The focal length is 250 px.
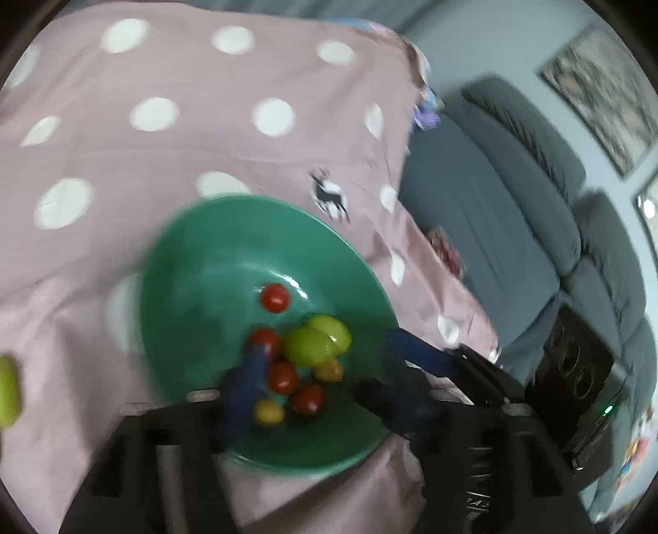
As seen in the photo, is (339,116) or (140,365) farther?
(339,116)

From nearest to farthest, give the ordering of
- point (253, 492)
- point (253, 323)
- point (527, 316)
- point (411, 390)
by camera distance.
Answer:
point (411, 390), point (253, 492), point (253, 323), point (527, 316)

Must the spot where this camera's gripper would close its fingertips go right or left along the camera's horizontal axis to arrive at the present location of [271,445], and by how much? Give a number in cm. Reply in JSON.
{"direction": "left", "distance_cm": 3.9}

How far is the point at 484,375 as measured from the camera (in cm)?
16.5

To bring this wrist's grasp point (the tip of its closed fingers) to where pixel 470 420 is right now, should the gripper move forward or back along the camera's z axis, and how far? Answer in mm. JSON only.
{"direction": "back", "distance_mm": 69}

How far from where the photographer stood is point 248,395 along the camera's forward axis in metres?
0.080

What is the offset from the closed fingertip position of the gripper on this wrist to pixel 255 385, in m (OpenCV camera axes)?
(-0.027, 0.005, -0.044)

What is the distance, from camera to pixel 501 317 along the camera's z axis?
0.521m

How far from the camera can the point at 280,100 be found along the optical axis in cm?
34.7

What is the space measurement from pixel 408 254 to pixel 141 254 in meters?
0.503

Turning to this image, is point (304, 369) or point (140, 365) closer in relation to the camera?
point (140, 365)

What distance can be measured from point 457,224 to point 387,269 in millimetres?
268

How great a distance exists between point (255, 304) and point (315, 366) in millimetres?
79

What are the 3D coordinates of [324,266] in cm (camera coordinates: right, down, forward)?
(-0.2, -1.4, 25.2)

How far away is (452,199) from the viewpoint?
1.796 feet

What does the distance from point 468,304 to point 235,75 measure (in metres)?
0.649

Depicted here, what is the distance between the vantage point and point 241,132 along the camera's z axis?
13.33 inches

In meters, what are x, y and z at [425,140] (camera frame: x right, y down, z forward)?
(0.268, -0.380, 0.576)

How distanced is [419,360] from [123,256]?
0.261 m

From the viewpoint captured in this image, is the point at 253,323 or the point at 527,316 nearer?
the point at 253,323

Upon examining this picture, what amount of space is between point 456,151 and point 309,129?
448 mm

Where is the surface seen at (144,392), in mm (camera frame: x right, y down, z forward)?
(-131, 81, 134)

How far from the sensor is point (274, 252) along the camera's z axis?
0.776 feet

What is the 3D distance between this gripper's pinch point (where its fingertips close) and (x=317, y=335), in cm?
9.1

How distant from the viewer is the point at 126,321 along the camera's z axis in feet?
0.478

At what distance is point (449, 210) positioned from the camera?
1.775 feet

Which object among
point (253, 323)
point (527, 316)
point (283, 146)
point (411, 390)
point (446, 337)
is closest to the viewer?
point (411, 390)
